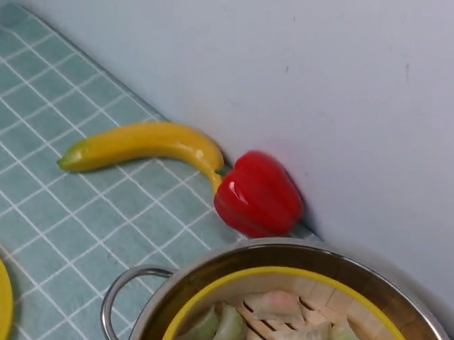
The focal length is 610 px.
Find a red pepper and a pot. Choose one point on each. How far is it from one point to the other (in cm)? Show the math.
Red pepper: pixel (258, 200), depth ≈ 58.4 cm
Pot: pixel (291, 253), depth ≈ 53.9 cm
Gap across the image ≈ 5.6 cm
Depth gap = 58.4 − 53.9 = 4.5 cm
Distance = √(gap across the image² + depth gap²) = √(5.6² + 4.5²) = 7.2 cm
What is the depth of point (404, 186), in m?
0.522
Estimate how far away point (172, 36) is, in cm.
62.6
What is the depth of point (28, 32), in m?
0.789
